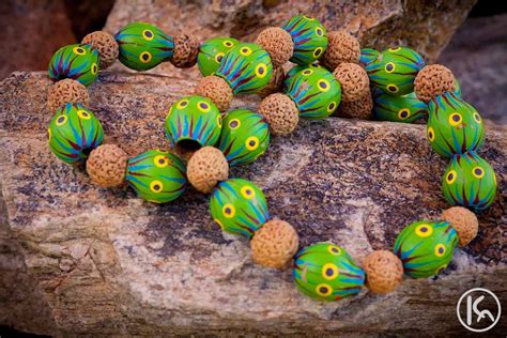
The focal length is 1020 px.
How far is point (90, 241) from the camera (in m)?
0.363
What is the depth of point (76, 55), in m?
0.386
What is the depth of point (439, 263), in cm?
34.6
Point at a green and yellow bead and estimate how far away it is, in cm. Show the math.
Pixel: (326, 273)
Edge pixels: (294, 263), (364, 282)
Size in the image = √((364 − 294)² + (282 − 263)²) = 73 px
Real size ≈ 2.4 cm
Depth = focal length × real size ÷ size in the image = 1020 × 2.4 ÷ 73 = 33.5 cm
